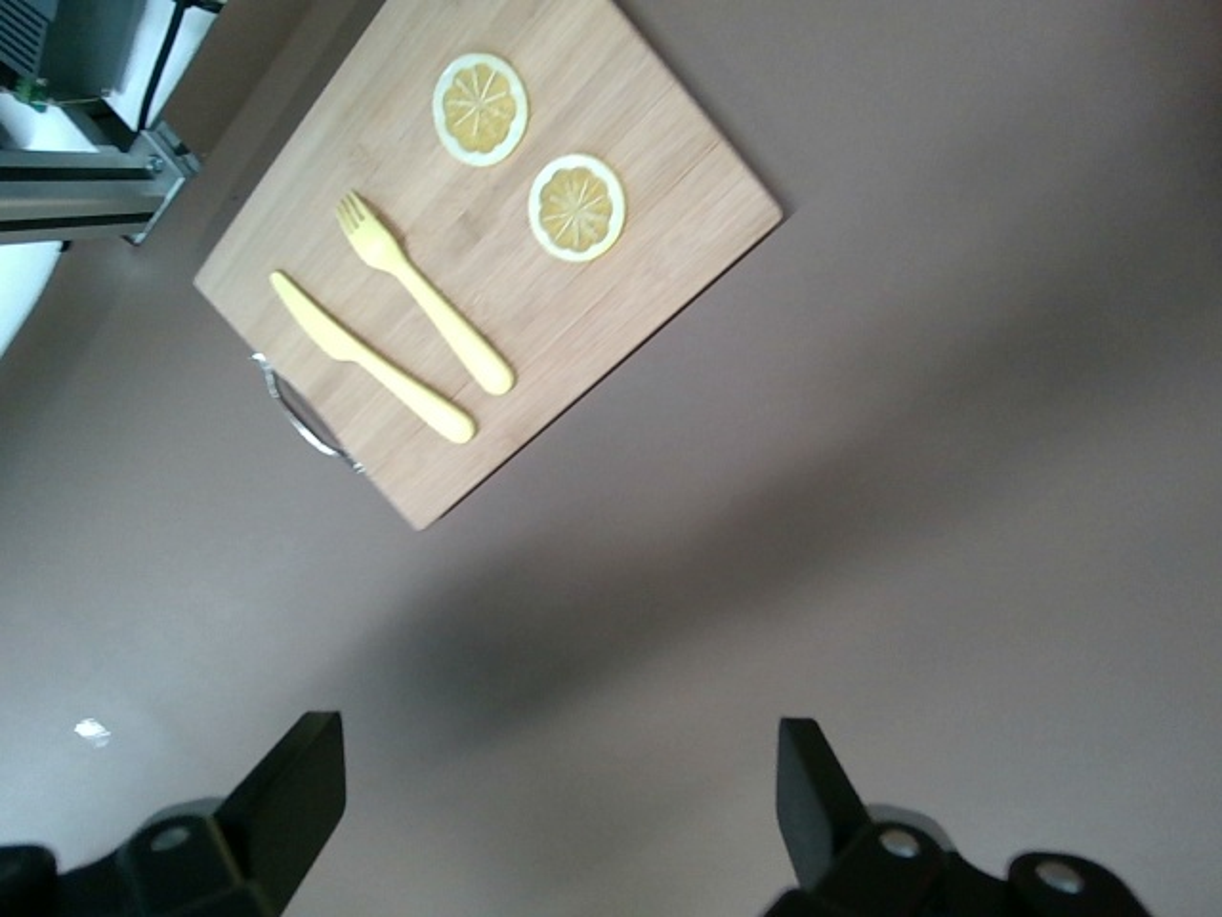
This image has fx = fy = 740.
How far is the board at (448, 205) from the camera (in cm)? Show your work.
Physical span ≈ 24.4 cm
Endpoints: (334, 74), (600, 379)
Span in the image = √((600 - 334)² + (379 - 74)²) = 405 px
Distance from the camera = focal length · physical span / span in the image = 740 · 24.4 / 405 = 44.6 cm
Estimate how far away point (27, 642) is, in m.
0.729
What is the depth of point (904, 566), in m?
0.468
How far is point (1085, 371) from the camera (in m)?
0.402
